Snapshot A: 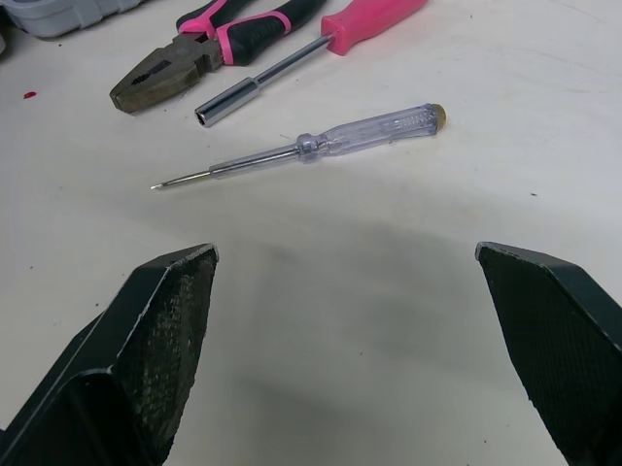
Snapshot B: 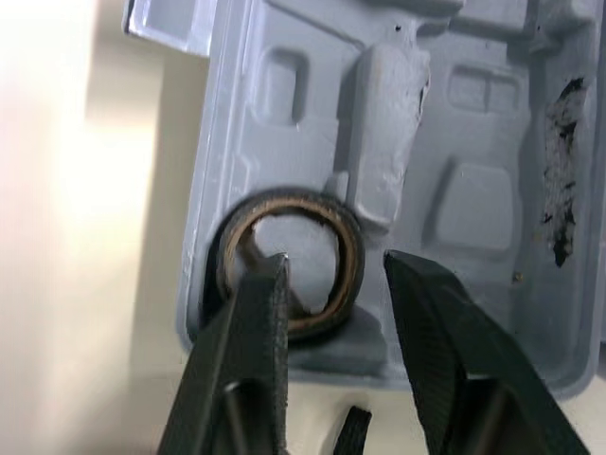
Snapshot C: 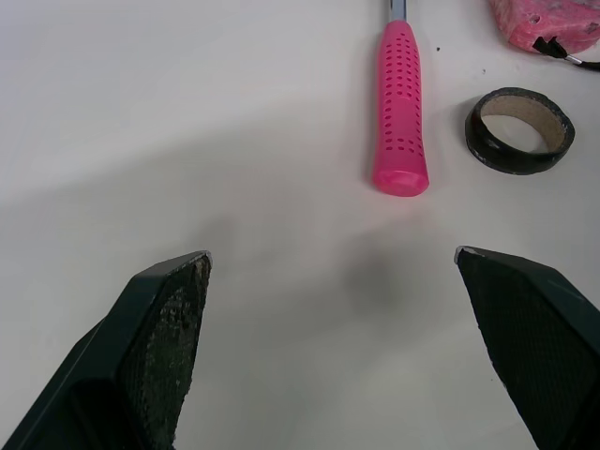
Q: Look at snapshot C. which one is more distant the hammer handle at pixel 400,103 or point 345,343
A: The more distant is the hammer handle at pixel 400,103.
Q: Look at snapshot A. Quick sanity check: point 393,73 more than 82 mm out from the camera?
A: yes
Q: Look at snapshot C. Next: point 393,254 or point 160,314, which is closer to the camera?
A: Point 160,314, by the look of it.
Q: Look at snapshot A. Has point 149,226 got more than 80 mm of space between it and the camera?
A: yes
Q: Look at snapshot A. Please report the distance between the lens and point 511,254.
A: Close to 85 mm.
